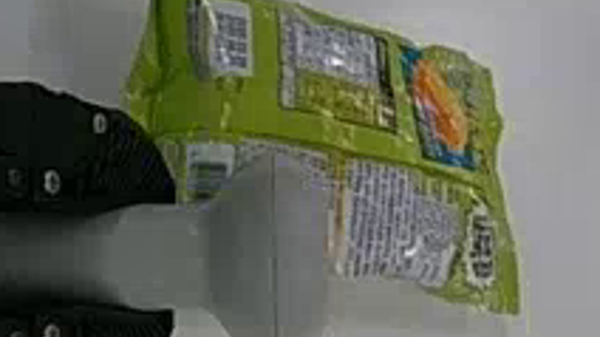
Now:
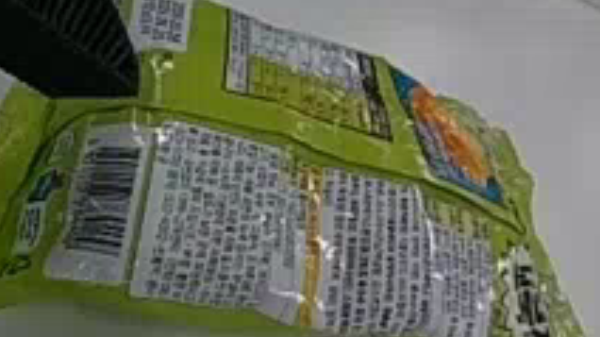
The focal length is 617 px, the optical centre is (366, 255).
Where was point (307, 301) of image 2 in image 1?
[333, 260]
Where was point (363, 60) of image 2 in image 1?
[379, 45]
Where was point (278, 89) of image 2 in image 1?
[318, 99]
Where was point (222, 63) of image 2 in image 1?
[277, 81]
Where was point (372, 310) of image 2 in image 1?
[374, 263]
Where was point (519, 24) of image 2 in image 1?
out of view
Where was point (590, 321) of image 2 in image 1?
[528, 231]
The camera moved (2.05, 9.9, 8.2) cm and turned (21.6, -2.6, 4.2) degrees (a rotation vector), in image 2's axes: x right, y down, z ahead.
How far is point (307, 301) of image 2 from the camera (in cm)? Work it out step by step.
Match in image 1: (333, 260)
Lens distortion: small
With the camera's turn undone = (333, 260) rotated by (-21.6, 2.6, -4.2) degrees = (369, 506)
Disparity in y = 506 - 301 = 205 px
Pixels from centre = 506 - 255 = 251 px
Depth = (focal length * move down - pixels from centre * move ahead) / disparity = (617 * 9.9 - 251 * 8.2) / 205 = (6108.3 - 2058.2) / 205 = 4050.1 / 205 = 19.8 cm
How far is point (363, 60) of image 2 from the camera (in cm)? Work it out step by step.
Match in image 1: (379, 45)
Lens distortion: small
With the camera's turn undone = (379, 45) rotated by (-21.6, 2.6, -4.2) degrees = (400, 284)
Disparity in y = 284 - 60 = 224 px
Pixels from centre = 284 - 255 = 29 px
Depth = (focal length * move down - pixels from centre * move ahead) / disparity = (617 * 9.9 - 29 * 8.2) / 224 = (6108.3 - 237.8) / 224 = 5870.5 / 224 = 26.2 cm
